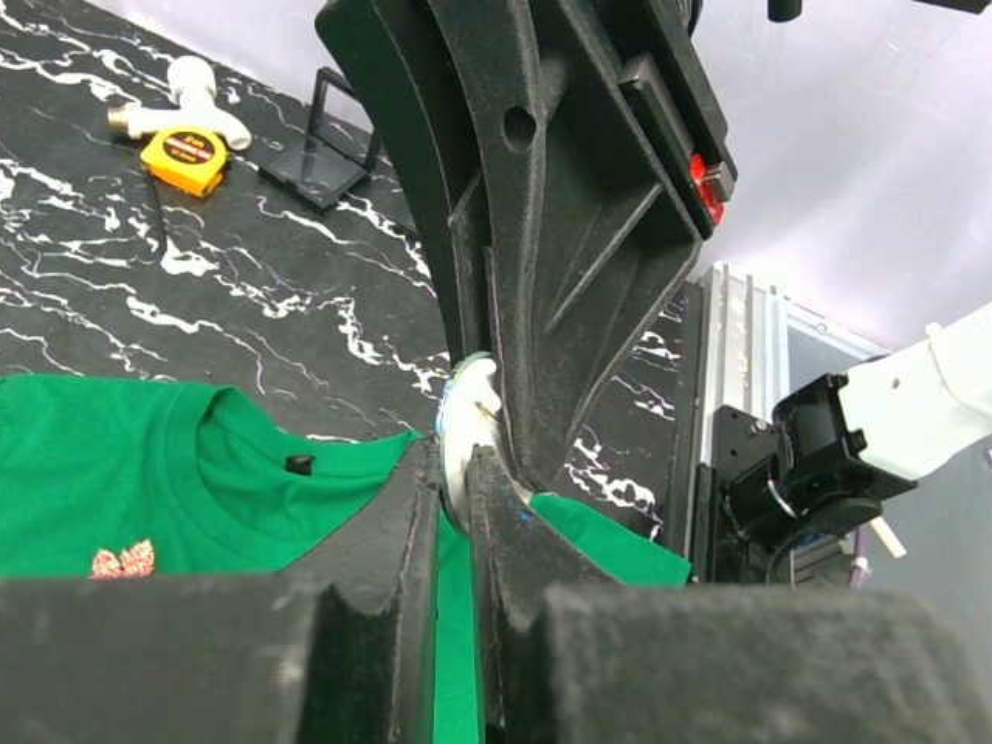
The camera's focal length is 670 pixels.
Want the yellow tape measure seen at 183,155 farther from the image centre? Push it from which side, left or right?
Right.
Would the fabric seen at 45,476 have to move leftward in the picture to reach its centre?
No.
